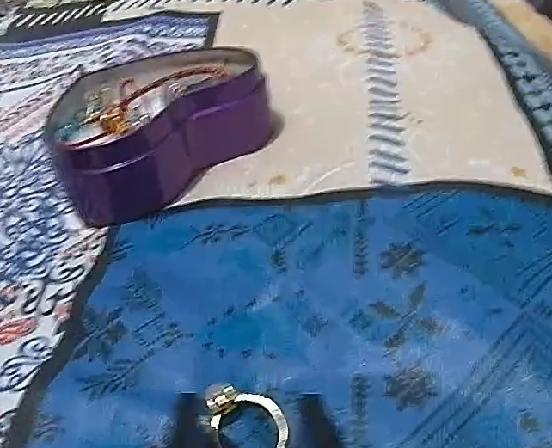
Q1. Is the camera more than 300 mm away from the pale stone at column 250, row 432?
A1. No

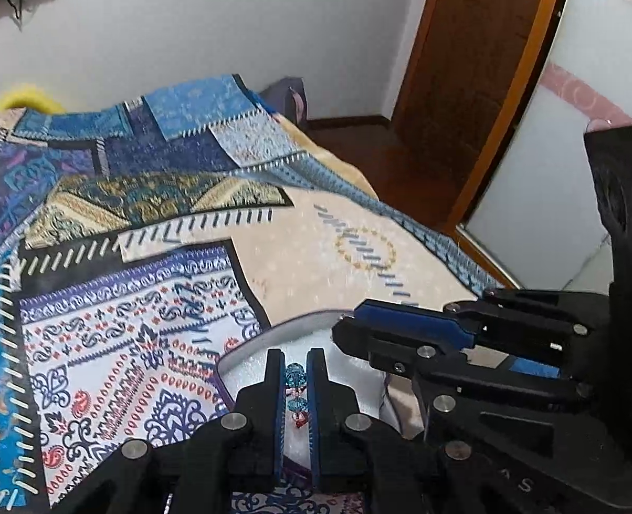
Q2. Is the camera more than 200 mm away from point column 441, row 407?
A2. No

